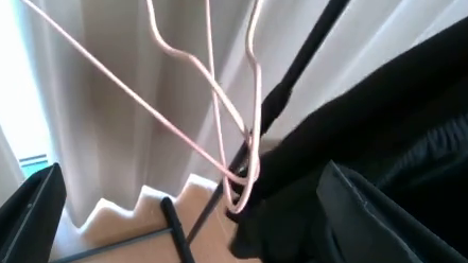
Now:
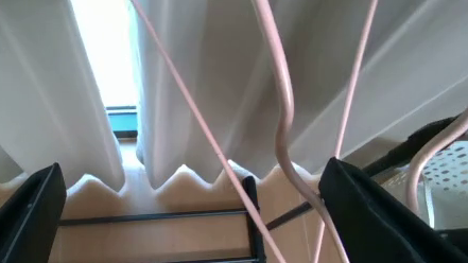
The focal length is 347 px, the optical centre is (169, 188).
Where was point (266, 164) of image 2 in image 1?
[177, 184]
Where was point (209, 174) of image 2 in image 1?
[128, 202]
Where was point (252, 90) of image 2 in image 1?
[143, 111]
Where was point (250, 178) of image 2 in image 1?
[167, 199]
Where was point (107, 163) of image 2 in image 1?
hidden
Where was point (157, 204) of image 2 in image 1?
[84, 242]
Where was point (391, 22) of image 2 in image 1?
[232, 38]
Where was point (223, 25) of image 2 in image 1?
[104, 56]
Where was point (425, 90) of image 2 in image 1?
hidden
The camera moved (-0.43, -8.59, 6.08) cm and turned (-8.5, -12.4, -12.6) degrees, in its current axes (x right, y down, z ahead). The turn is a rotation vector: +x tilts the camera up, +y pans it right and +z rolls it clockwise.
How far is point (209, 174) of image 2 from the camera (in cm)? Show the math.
In image 1: (128, 202)
Lens distortion: small
Without the rotation = (128, 202) rotated by (8.5, 12.4, 12.6) degrees = (207, 150)
Shift in y = 150 − 174 = -24 px
Pixels from centre = 150 − 188 = -38 px
Depth = (focal length × move down − pixels from centre × move ahead) / shift = (347 × (-8.59) − (-38) × 6.08) / (-24) = (-2980.73 − (-231.04)) / (-24) = -2749.69 / (-24) = 114.6 cm
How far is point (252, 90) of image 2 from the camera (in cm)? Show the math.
In image 1: (143, 111)
Lens distortion: small
Without the rotation = (143, 111) rotated by (8.5, 12.4, 12.6) degrees = (243, 58)
Shift in y = 58 − 90 = -32 px
Pixels from centre = 58 − 188 = -130 px
Depth = (focal length × move down − pixels from centre × move ahead) / shift = (347 × (-8.59) − (-130) × 6.08) / (-32) = (-2980.73 − (-790.4)) / (-32) = -2190.33 / (-32) = 68.4 cm
